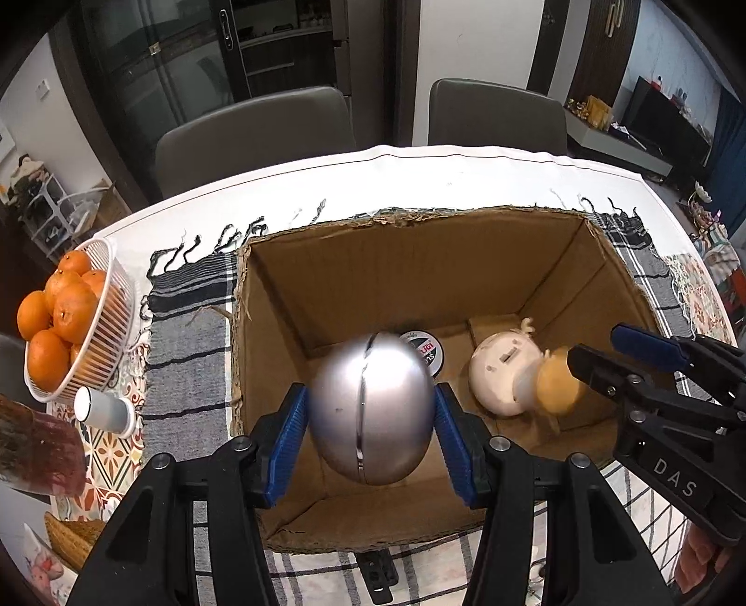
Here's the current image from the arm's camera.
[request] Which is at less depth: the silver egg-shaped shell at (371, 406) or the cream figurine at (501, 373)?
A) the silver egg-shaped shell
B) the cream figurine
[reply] A) the silver egg-shaped shell
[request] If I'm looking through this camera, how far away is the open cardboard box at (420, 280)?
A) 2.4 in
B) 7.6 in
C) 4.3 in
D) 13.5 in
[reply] B) 7.6 in
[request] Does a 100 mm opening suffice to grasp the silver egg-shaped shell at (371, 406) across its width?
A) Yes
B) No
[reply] A) Yes
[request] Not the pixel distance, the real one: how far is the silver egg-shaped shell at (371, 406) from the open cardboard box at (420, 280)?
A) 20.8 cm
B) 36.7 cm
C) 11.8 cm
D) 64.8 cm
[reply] C) 11.8 cm
